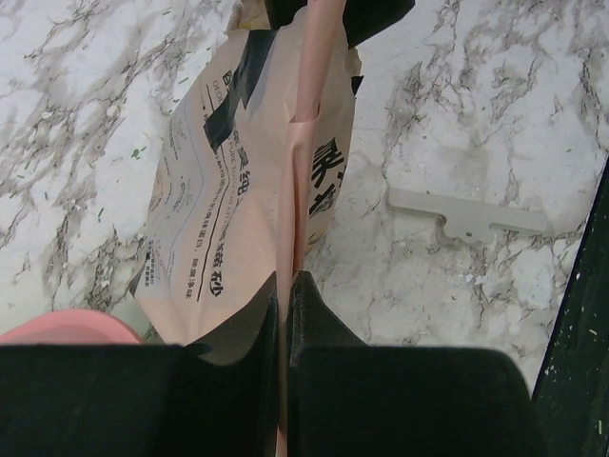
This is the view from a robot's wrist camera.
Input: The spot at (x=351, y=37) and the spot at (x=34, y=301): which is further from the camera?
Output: My answer is the spot at (x=34, y=301).
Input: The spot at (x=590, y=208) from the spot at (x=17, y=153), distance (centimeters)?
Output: Just about 58.8 cm.
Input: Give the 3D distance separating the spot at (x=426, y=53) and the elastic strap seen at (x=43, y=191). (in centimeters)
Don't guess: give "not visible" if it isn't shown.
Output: not visible
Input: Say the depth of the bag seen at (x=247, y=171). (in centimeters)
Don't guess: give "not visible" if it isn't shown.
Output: 17.4 cm from the camera.
